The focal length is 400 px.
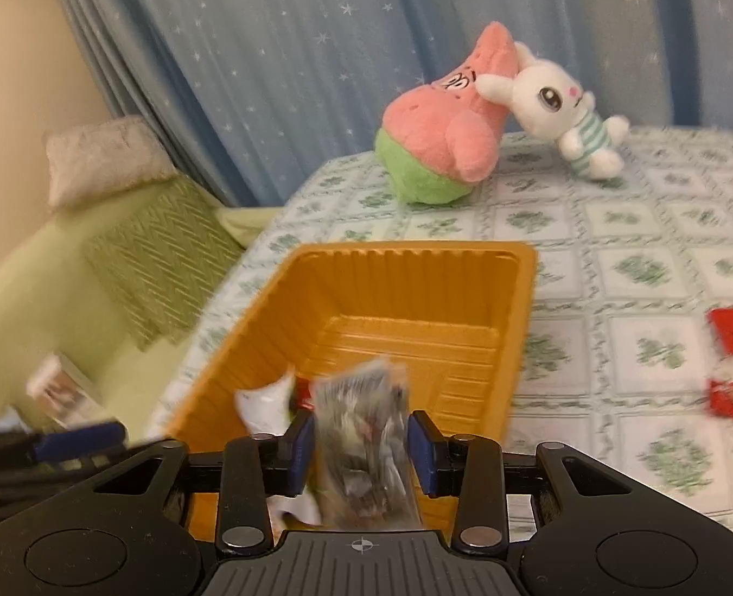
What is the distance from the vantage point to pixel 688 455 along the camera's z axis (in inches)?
6.90

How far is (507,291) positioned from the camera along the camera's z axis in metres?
0.284

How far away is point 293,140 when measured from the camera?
3.419 feet

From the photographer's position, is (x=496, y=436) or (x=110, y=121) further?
(x=110, y=121)

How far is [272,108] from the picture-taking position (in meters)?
0.993

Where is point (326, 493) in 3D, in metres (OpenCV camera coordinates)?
(-0.013, 0.065, 0.124)

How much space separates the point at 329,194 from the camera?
1.966 feet

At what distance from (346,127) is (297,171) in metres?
0.282

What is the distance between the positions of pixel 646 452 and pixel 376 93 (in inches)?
32.55

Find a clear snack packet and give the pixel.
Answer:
(362, 435)

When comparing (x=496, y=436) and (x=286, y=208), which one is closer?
(x=496, y=436)

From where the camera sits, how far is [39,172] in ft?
3.363

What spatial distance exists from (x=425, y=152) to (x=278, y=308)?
224 millimetres

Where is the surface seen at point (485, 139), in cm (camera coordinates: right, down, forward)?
(11.7, -15.8, 36.8)

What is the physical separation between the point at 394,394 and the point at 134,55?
1.368 meters

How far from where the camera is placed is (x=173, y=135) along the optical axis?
3.805 feet

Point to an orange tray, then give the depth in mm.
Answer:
(406, 256), 315 mm

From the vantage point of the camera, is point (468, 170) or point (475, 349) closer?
point (475, 349)

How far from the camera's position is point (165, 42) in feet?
3.106
